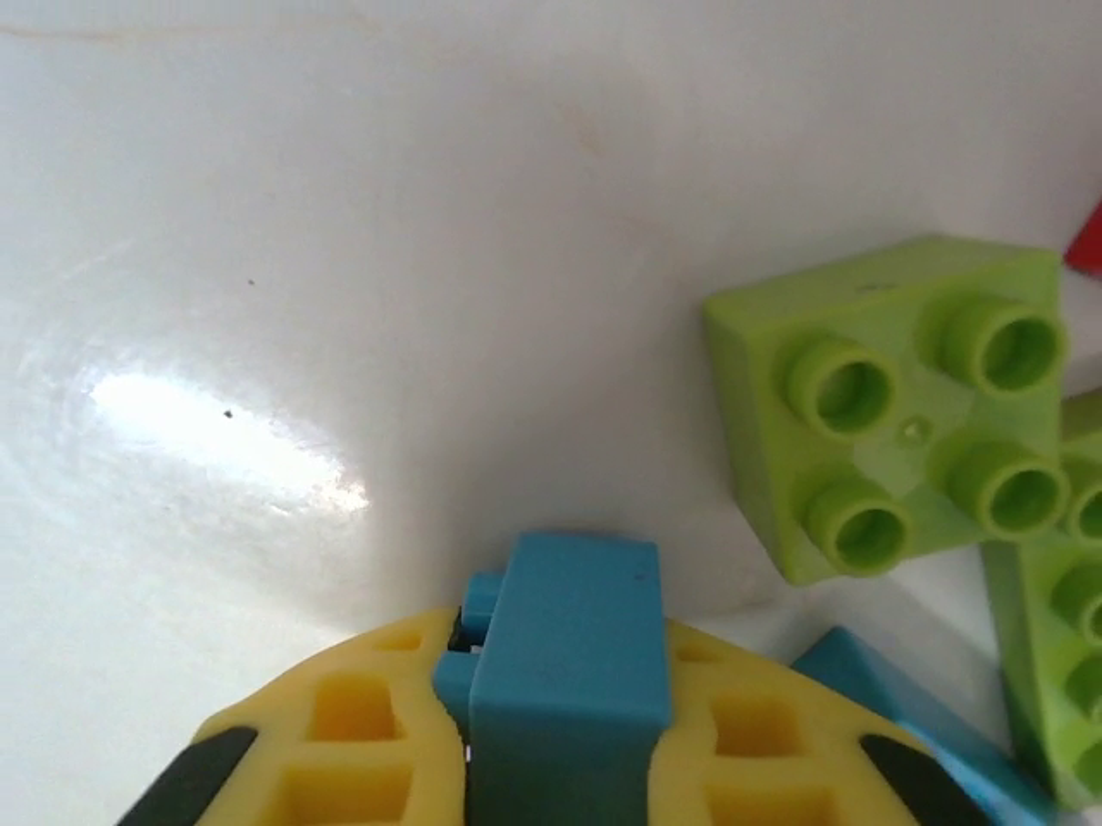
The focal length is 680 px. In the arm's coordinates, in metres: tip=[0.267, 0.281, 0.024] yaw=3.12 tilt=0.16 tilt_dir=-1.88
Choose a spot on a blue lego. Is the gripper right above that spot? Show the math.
Blue lego: pixel (569, 637)
Spot straight below the gripper: (557, 654)
Error right in the picture: about 0.001 m
Error up in the picture: about 0.016 m
Picture right, in the arm's axes = (cos(yaw), sin(yaw)) = (cos(3.12), sin(3.12)) = (-1.000, 0.022)
Picture up, in the arm's axes = (-sin(yaw), cos(yaw)) = (-0.022, -1.000)
Move = error right * picture right + error up * picture up = 0.001 * (-1.000, 0.022) + 0.016 * (-0.022, -1.000) = (-0.001, -0.016) m
Goal = tip + move = (0.267, 0.281) + (-0.001, -0.016) = (0.266, 0.265) m
Length of the move = sqrt((-0.001)^2 + (-0.016)^2) = 0.016 m
Lined up (within 0.02 m)? 0.016 < 0.02, so yes
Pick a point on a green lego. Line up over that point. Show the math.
Green lego: pixel (879, 413)
Spot straight below the gripper: (557, 654)
Error right in the picture: about 0.033 m
Error up in the picture: about 0.039 m
Picture right, in the arm's axes = (cos(yaw), sin(yaw)) = (cos(3.12), sin(3.12)) = (-1.000, 0.022)
Picture up, in the arm's axes = (-sin(yaw), cos(yaw)) = (-0.022, -1.000)
Move = error right * picture right + error up * picture up = 0.033 * (-1.000, 0.022) + 0.039 * (-0.022, -1.000) = (-0.034, -0.038) m
Goal = tip + move = (0.267, 0.281) + (-0.034, -0.038) = (0.233, 0.243) m
Length of the move = sqrt((-0.034)^2 + (-0.038)^2) = 0.051 m
Already lined up (within 0.02 m)? 0.051 >= 0.02, so no
